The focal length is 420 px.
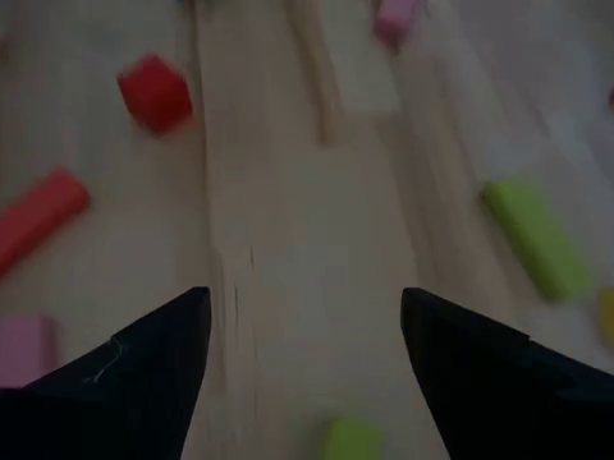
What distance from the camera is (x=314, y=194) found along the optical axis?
9.90 inches

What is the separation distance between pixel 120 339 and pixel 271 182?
18.6 centimetres

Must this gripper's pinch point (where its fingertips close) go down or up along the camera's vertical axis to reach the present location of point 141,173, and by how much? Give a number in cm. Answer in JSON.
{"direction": "up", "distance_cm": 5.3}

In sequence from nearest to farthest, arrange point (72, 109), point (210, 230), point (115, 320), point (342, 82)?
point (115, 320) → point (210, 230) → point (72, 109) → point (342, 82)

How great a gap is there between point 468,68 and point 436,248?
15.3 centimetres

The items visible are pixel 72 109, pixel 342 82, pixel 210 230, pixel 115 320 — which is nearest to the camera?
pixel 115 320

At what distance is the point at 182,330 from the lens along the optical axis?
3.12 inches

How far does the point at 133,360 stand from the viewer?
0.208 feet

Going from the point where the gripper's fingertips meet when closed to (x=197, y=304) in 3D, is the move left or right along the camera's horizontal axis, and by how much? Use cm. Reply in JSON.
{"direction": "left", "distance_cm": 2.5}

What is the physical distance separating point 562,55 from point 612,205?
131mm

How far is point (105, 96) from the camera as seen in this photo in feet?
0.868

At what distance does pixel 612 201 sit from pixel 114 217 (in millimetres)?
305

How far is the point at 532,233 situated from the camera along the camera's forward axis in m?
0.242

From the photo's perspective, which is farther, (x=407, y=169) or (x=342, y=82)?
(x=342, y=82)

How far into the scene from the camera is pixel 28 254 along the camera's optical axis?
0.211 metres

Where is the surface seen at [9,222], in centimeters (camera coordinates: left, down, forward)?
(15.7, -0.4, 20.4)

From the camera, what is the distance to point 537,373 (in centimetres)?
6.6

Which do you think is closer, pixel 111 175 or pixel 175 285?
pixel 175 285

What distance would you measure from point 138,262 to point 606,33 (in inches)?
15.53

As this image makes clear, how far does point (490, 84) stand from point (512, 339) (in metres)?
0.280

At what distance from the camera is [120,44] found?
0.286 meters

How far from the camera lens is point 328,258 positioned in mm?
234

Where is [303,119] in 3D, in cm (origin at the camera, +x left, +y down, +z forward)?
(0.3, -7.3, 27.6)

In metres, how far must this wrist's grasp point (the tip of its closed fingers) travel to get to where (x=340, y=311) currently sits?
0.116

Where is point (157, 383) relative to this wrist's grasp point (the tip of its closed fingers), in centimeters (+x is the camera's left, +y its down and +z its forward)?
(2.6, 0.7, -4.1)

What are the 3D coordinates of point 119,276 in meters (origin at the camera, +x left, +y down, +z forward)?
(0.100, 0.025, 0.213)
